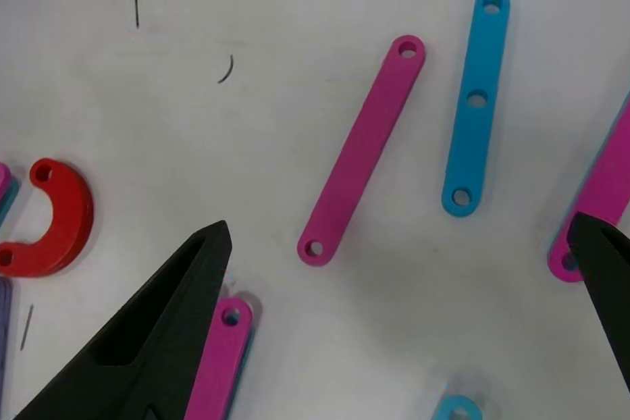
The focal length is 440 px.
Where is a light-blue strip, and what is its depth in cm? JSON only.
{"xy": [476, 109], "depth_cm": 21.5}
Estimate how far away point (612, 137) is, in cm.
20.1
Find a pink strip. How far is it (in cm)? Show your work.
Pixel: (363, 148)
Edges: (308, 264), (415, 36)
Apparent span = √((415 - 308)² + (264 - 36)²) = 252 px
True span ≈ 12.8 cm
Distance from the camera = focal length · true span / apparent span = 440 · 12.8 / 252 = 22.3 cm
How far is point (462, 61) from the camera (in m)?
0.226
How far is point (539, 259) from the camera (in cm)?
21.0
